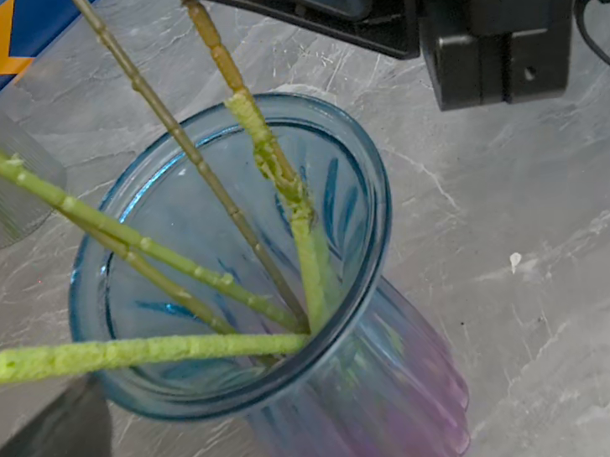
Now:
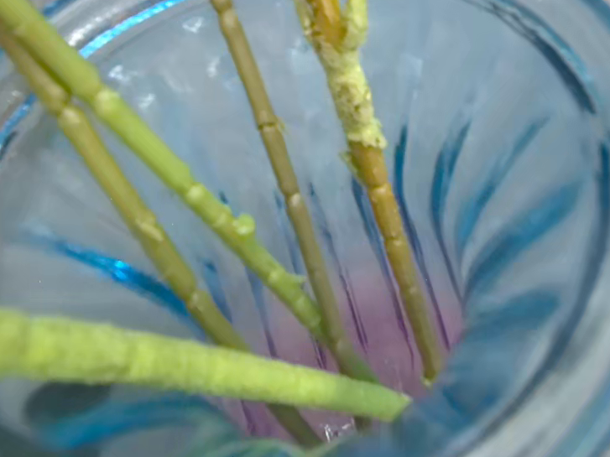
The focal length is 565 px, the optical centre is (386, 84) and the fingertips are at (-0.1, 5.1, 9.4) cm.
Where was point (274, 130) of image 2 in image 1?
[239, 214]
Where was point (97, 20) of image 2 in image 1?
[132, 193]
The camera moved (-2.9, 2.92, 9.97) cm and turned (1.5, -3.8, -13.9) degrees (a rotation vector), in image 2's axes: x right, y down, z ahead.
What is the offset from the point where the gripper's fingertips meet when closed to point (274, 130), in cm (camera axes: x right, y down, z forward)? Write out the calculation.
Same point in image 1: (239, 214)
Lens distortion: small, but non-square pixels can throw off triangulation
Depth by eye: about 11.1 cm
Right of the camera = (x - centre x) * depth / focal length = (274 - 386) * 11.1 / 565 = -2.2 cm
Down from the camera = (y - centre y) * depth / focal length = (130 - 84) * 11.1 / 565 = 0.9 cm
Offset = (right, down, depth) - fingertips = (-2.2, 0.9, 11.1) - (-0.1, 5.1, 9.4) = (-2.1, -4.2, 1.7) cm
Between the fingers? no
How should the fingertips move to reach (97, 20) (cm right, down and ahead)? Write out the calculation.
Same point in image 1: (132, 193)
Lens distortion: small, but non-square pixels can throw off triangulation
Depth by eye: about 10.2 cm
Right of the camera = (x - centre x) * depth / focal length = (97 - 386) * 10.2 / 565 = -5.2 cm
Down from the camera = (y - centre y) * depth / focal length = (20 - 84) * 10.2 / 565 = -1.2 cm
Offset = (right, down, depth) - fingertips = (-5.2, -1.2, 10.2) - (-0.1, 5.1, 9.4) = (-5.1, -6.3, 0.8) cm
Between the fingers? no
